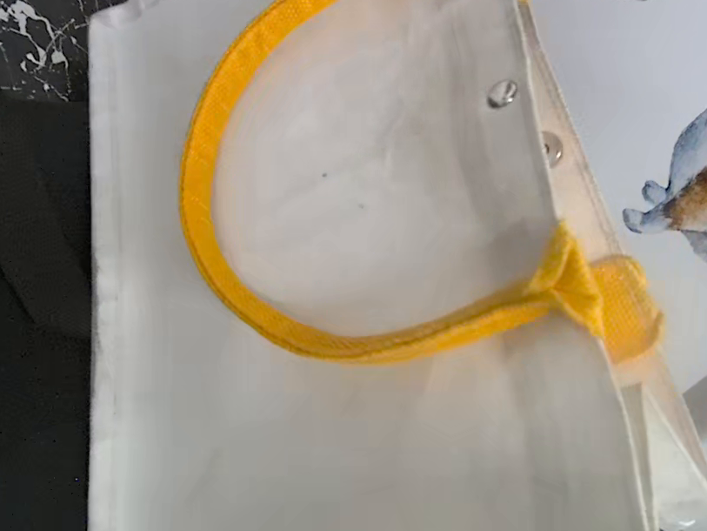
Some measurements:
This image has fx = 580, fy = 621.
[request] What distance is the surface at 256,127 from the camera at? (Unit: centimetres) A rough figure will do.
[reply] ~26 centimetres
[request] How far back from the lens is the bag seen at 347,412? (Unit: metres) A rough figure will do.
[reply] ~0.20 metres
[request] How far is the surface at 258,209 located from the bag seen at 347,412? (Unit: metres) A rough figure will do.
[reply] ~0.09 metres
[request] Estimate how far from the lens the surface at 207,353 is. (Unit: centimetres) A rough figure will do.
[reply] ~25 centimetres
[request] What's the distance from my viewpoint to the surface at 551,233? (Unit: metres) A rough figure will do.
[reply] ~0.18 metres
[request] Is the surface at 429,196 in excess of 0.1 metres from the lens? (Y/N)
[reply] Y
